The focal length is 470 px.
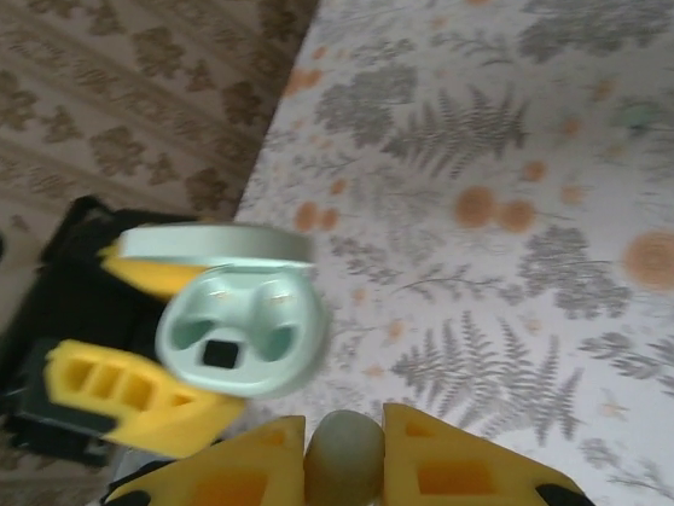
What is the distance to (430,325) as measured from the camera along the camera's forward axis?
0.413 m

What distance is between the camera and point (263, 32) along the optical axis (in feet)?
2.335

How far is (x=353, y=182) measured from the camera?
52.7cm

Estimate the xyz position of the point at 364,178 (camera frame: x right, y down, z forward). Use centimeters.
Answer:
(3.0, -8.2, 51.8)

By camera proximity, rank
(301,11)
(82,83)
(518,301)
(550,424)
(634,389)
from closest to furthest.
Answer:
1. (634,389)
2. (550,424)
3. (518,301)
4. (82,83)
5. (301,11)

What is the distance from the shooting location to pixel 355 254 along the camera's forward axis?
0.495 m

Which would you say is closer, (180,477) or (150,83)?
(180,477)

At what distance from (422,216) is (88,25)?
1.518 ft

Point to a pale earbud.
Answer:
[343,463]

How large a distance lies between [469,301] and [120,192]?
0.484 metres

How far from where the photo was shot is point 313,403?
47.8cm

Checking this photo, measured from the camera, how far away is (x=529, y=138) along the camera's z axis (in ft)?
1.307

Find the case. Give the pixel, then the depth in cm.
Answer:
[244,333], 14.1 cm

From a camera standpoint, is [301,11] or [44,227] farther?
[301,11]

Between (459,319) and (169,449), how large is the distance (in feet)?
0.962

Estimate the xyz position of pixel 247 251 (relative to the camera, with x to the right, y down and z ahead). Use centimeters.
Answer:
(-2.3, 0.0, 12.0)

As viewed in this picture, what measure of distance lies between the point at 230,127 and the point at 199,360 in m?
0.625

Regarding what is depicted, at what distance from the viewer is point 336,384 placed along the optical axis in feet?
1.526

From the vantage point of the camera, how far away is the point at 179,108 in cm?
65.7
